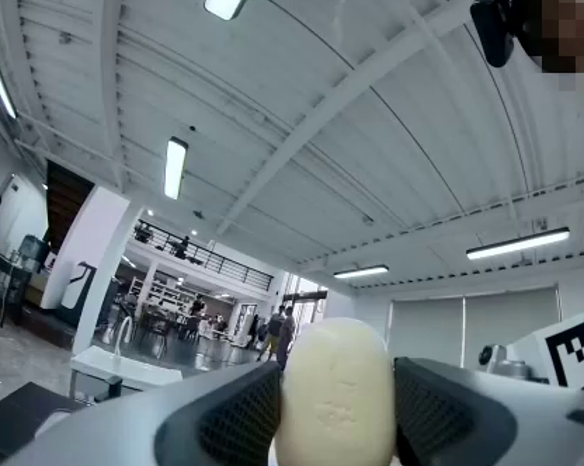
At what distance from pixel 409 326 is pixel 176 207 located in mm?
5144

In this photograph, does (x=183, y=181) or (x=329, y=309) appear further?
(x=329, y=309)

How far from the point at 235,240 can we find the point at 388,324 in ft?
12.384

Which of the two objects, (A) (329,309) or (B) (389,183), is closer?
(B) (389,183)

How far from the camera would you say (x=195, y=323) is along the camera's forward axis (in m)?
4.814

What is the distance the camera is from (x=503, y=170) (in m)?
1.274

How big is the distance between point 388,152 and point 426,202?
2.576 ft

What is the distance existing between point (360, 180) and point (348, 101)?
3.028 ft

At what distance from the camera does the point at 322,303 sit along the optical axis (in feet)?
19.148

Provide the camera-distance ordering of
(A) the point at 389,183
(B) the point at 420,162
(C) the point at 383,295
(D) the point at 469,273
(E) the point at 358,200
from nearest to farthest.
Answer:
(B) the point at 420,162
(A) the point at 389,183
(E) the point at 358,200
(D) the point at 469,273
(C) the point at 383,295

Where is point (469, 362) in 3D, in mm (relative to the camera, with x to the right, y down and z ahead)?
(3009, 2224, 2432)

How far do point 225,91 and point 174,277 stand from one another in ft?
21.676

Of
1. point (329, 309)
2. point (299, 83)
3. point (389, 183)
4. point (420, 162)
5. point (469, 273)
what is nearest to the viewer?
point (299, 83)

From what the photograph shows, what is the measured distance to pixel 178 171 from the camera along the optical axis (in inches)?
87.00

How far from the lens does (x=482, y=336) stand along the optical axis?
2471mm

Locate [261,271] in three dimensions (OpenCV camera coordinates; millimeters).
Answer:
(-1005, 1249, 6903)

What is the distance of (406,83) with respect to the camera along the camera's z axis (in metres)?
1.133

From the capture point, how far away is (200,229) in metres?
3.825

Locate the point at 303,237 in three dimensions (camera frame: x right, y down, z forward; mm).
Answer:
(195, 80, 3538)

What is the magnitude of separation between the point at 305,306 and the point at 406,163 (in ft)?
17.688

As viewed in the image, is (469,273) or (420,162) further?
(469,273)

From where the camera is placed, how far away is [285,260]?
14.943ft

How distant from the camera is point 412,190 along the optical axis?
1.919m
